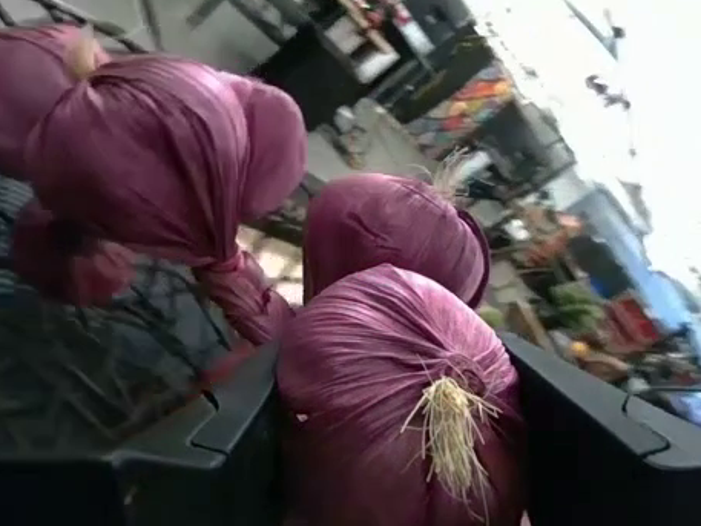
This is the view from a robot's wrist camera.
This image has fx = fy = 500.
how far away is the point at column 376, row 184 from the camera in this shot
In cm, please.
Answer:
Around 11.7 cm.
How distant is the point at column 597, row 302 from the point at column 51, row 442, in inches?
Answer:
Around 74.5 in.
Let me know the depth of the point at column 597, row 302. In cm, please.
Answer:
Around 179.3 cm.
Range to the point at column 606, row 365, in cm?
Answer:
Around 171.4 cm.
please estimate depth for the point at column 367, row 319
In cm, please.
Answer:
Around 8.4 cm.
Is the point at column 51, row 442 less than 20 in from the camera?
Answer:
Yes.
